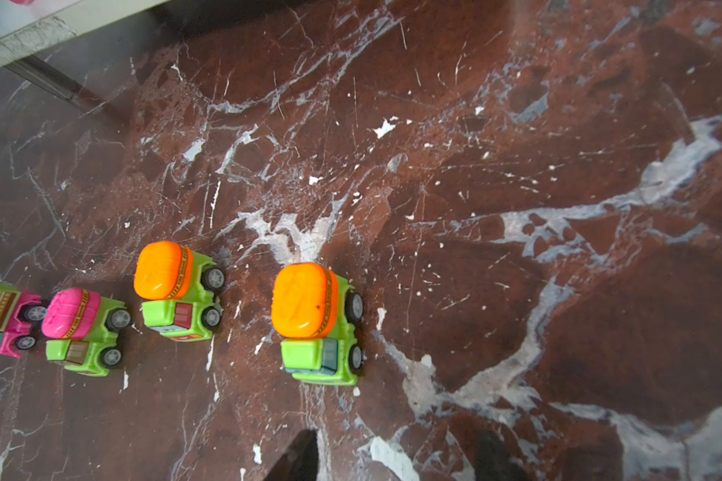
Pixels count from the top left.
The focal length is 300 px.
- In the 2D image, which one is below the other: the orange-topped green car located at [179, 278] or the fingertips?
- the fingertips
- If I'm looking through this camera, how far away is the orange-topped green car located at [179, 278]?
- 16.3 cm
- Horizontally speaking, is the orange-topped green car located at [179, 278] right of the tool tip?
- no
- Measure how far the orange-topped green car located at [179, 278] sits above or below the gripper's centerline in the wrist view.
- up 1.1 cm
